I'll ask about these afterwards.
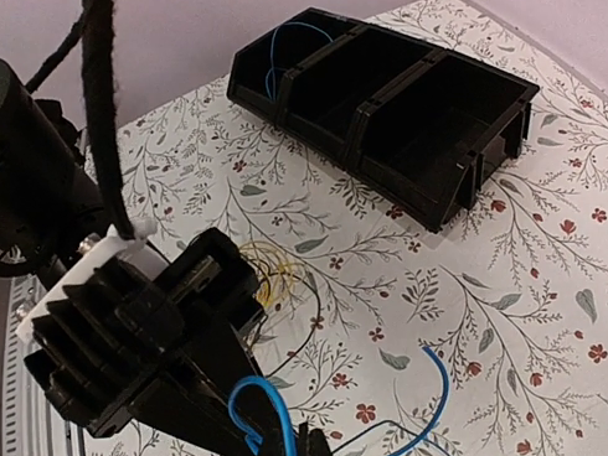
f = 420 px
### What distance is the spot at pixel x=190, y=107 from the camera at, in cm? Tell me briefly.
Somewhere near 63.4 centimeters.

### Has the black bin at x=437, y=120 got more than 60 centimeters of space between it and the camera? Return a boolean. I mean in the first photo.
False

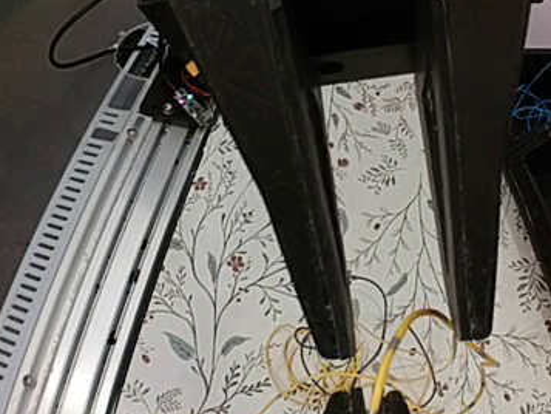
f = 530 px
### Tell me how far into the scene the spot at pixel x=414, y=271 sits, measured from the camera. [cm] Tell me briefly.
Looks like 48.7 centimeters.

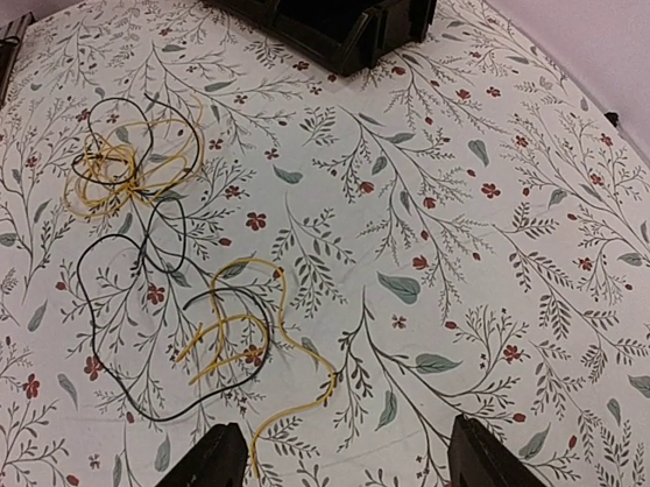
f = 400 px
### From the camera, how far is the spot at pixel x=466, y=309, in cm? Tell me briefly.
Approximately 27.4 centimeters.

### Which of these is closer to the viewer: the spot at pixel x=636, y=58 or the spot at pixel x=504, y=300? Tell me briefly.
The nearer one is the spot at pixel x=504, y=300.

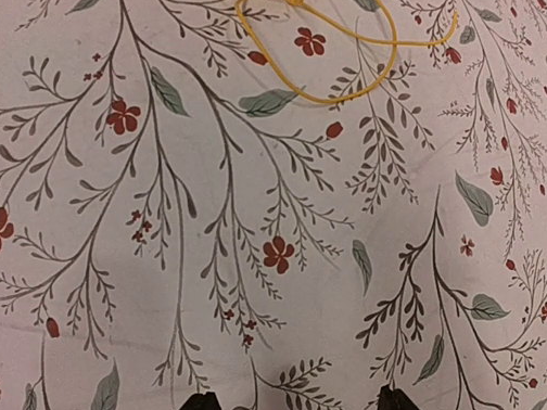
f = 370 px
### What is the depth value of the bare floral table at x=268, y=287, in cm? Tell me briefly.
Roughly 15.0 centimeters from the viewpoint.

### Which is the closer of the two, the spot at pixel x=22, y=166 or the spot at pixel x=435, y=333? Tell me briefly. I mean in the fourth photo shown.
the spot at pixel x=22, y=166

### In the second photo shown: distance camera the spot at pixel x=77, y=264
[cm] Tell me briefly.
Estimated at 47.5 centimeters.

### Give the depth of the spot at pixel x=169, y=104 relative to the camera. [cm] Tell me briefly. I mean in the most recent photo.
Close to 15.2 centimeters.

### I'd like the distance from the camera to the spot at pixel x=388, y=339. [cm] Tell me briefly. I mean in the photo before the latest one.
Roughly 26.4 centimeters from the viewpoint.

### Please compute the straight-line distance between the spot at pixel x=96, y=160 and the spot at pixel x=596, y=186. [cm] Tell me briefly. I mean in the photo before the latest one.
I'd say 49.5 centimeters.

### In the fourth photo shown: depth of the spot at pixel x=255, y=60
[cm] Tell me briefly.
I'd say 16.4 centimeters.

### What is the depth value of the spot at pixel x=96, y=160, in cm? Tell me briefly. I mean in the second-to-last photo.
About 33.7 centimeters from the camera.

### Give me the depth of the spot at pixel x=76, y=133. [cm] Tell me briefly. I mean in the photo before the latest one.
Depth: 35.7 centimeters.

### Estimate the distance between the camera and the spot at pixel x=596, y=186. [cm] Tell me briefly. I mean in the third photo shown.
About 33.0 centimeters.

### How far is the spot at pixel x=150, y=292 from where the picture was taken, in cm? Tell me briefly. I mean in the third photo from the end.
About 47.7 centimeters from the camera.

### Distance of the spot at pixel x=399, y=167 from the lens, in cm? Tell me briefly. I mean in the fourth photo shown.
Around 17.2 centimeters.

